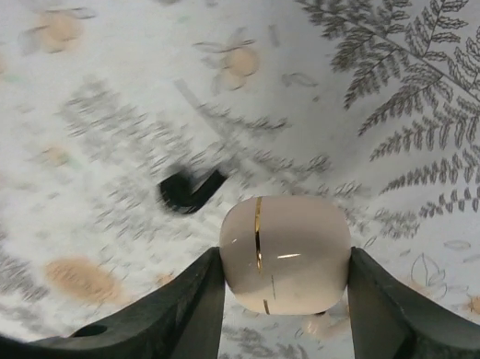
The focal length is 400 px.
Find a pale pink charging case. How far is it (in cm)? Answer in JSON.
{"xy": [286, 252], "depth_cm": 12.5}
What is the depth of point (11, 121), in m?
0.16
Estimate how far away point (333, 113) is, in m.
0.15
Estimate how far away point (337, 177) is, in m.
0.17
